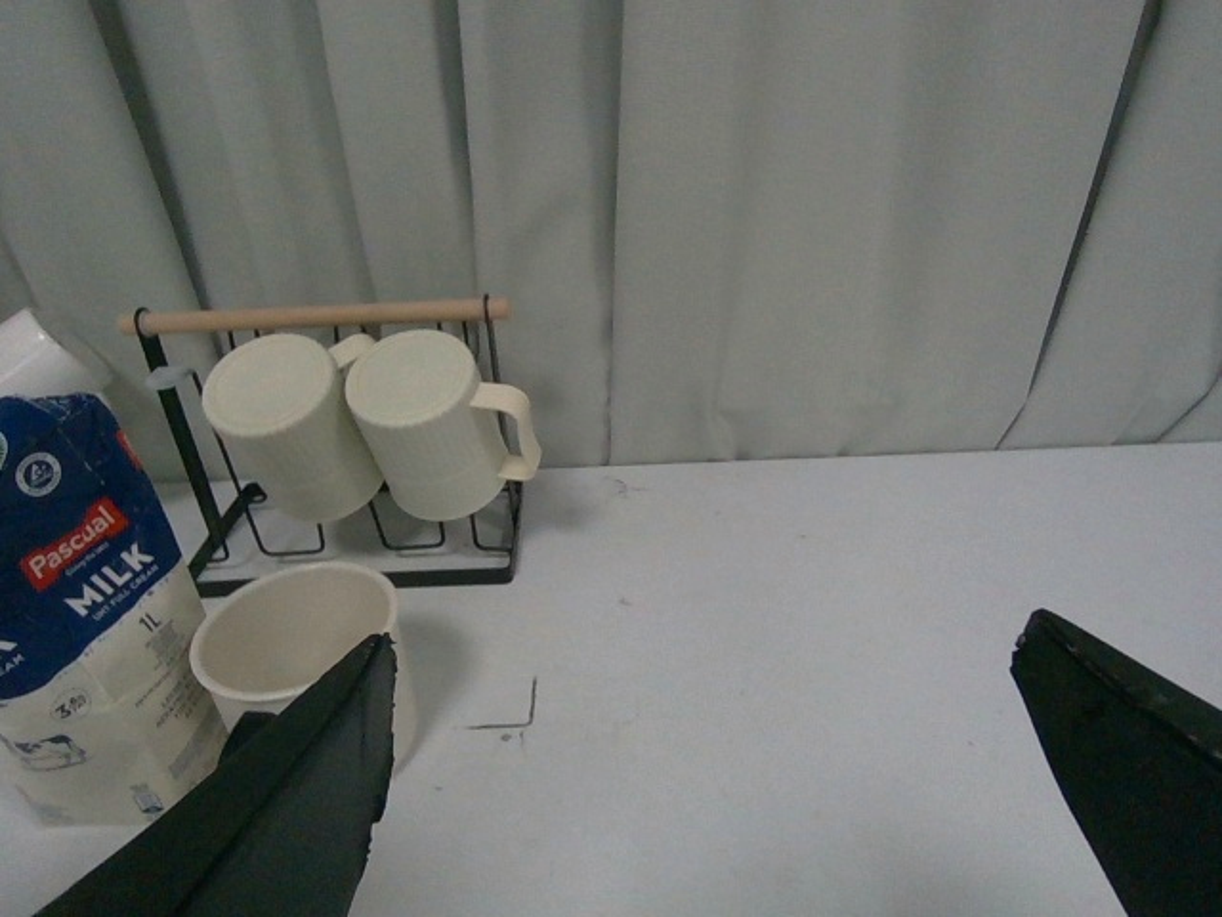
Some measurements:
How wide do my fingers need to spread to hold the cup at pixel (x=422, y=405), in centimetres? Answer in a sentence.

To grasp the cup at pixel (x=422, y=405), the gripper must open about 8.5 centimetres.

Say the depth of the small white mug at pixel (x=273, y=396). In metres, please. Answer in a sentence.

Relative to the camera, the small white mug at pixel (x=273, y=396) sits at a depth of 0.419 metres.

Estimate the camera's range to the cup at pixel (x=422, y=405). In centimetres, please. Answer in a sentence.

In this image, the depth of the cup at pixel (x=422, y=405) is roughly 41.6 centimetres.

